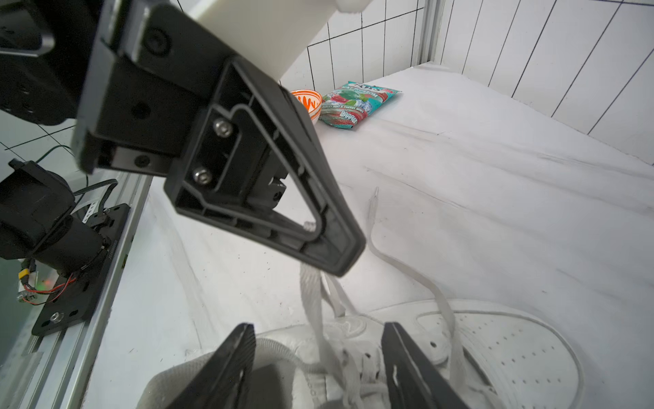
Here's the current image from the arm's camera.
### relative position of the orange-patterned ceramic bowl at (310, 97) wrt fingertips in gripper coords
Move 19 millimetres left, 63 millimetres up and 436 millimetres forward.

